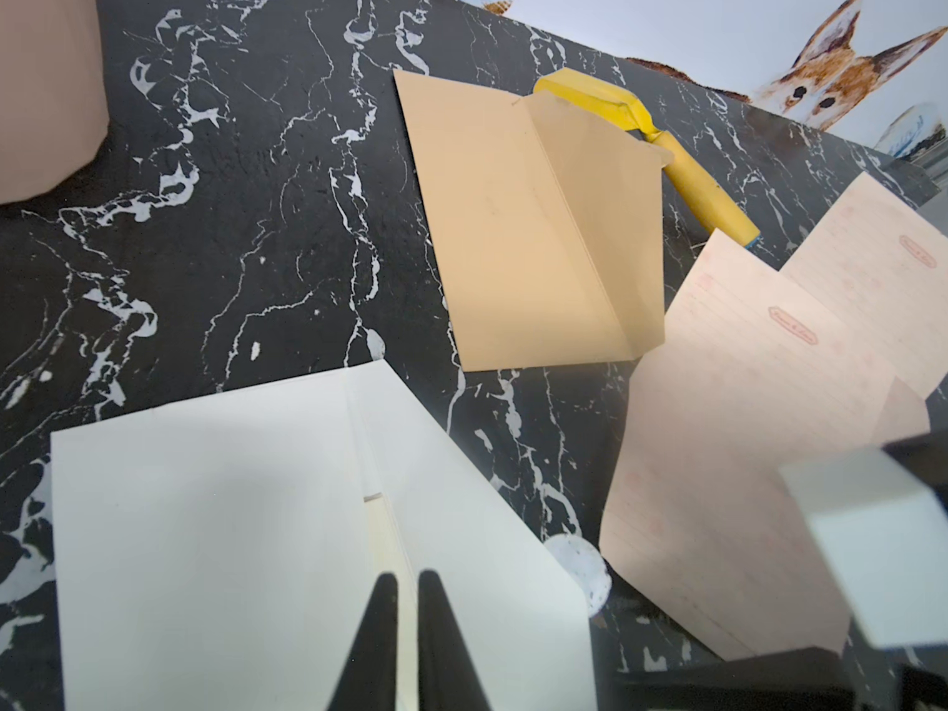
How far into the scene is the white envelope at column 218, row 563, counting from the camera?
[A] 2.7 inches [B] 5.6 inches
B
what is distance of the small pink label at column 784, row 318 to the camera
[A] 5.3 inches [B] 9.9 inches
B
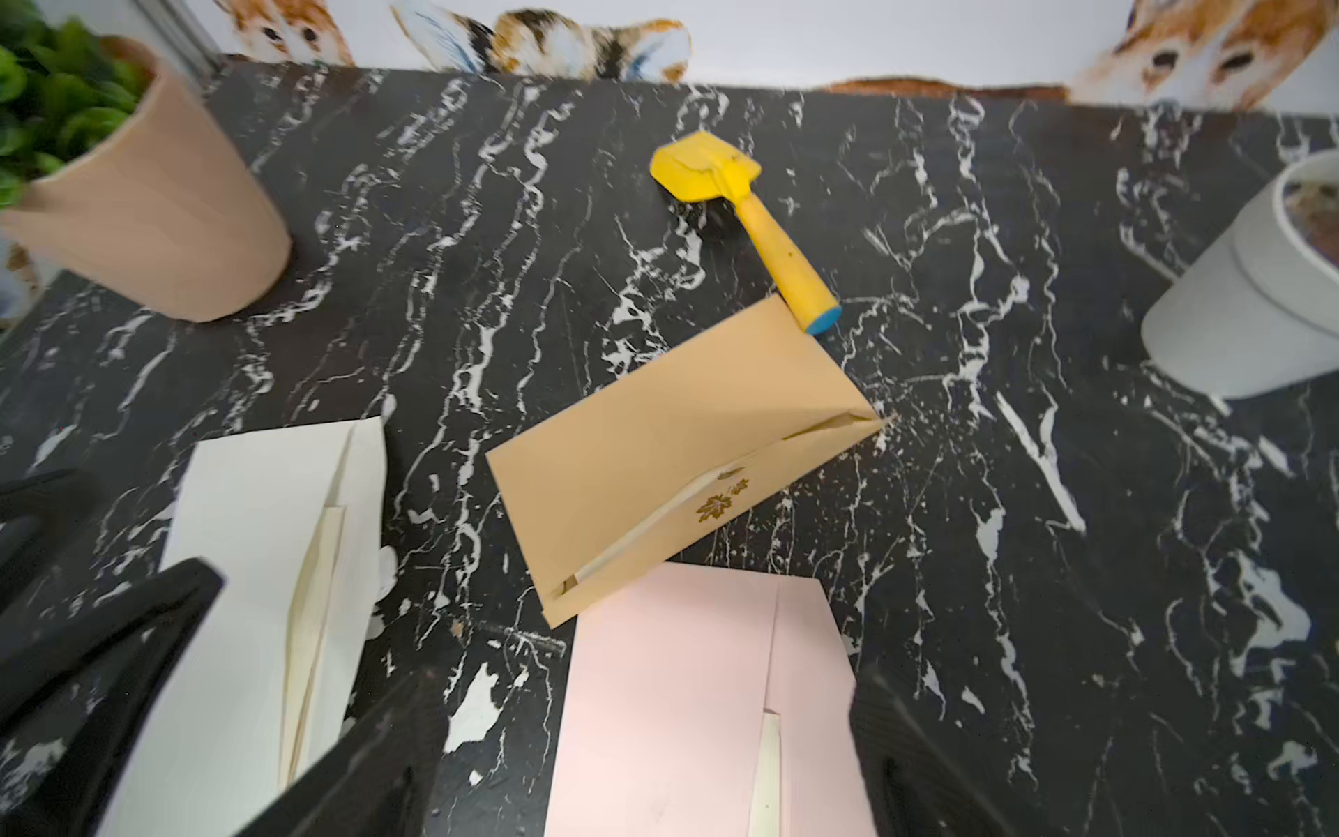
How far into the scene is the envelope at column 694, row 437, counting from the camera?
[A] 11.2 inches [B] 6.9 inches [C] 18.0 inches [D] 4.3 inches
A
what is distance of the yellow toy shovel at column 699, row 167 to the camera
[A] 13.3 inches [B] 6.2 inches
A
